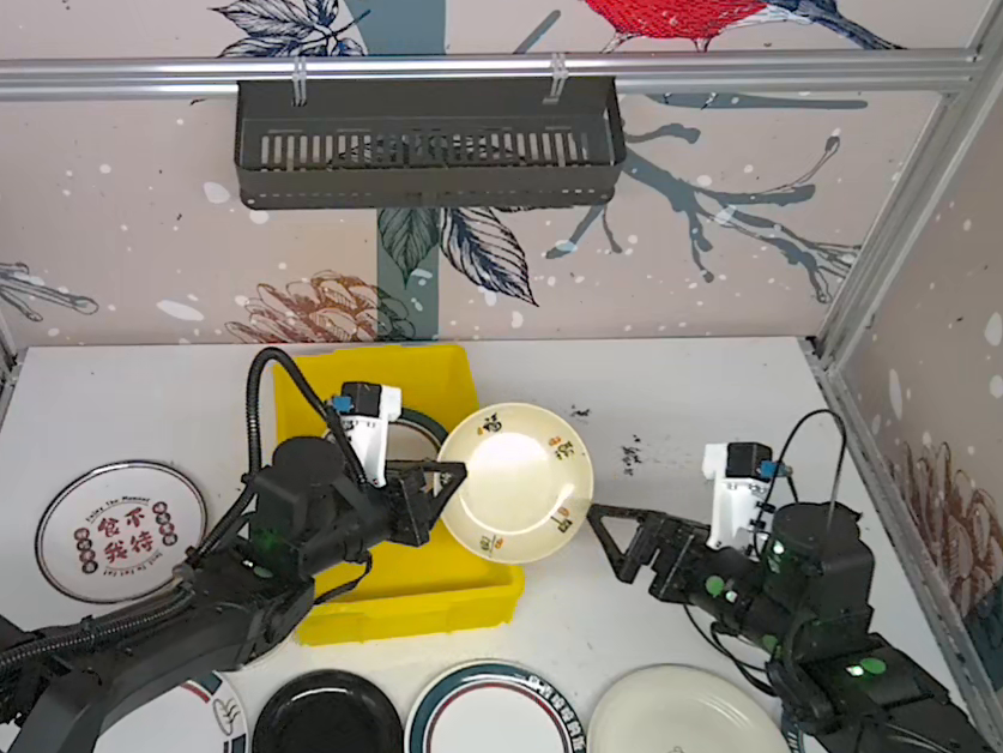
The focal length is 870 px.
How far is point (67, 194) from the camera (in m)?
1.11
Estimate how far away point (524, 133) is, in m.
0.98
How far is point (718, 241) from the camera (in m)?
1.18
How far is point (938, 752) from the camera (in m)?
0.53
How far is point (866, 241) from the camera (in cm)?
115.7
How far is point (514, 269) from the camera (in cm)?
121.4
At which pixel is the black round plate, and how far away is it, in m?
(327, 745), 0.865 m
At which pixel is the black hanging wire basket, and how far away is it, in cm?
(339, 142), 97.6 cm
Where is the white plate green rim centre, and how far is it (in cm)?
(495, 750), 86.5 cm
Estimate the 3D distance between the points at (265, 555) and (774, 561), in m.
0.38
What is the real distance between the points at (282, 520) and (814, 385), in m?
0.89
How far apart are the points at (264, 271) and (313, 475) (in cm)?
60.3
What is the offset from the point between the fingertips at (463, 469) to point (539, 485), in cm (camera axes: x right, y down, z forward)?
7.4, 1.5, 0.1
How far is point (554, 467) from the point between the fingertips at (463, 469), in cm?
8.9
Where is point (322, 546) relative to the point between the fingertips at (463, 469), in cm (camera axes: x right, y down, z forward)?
-12.8, 5.8, -11.0
